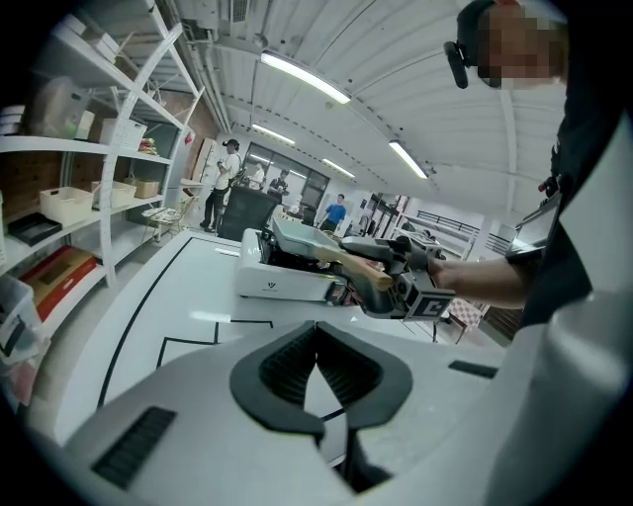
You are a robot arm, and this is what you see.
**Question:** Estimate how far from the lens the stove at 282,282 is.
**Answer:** I'd estimate 11 inches.

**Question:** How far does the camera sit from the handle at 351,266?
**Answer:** Estimated at 9 inches.

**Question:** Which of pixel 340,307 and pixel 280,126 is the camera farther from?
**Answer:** Pixel 280,126 is farther.

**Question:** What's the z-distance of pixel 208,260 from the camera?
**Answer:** Around 13 inches.

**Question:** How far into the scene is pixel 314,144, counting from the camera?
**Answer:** I'd say 152 inches.

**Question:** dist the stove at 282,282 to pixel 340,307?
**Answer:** Estimated: 7 inches.

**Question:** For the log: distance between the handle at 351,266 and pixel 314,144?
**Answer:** ~190 inches

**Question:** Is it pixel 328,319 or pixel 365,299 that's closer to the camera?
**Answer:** Pixel 365,299, by the look of it.

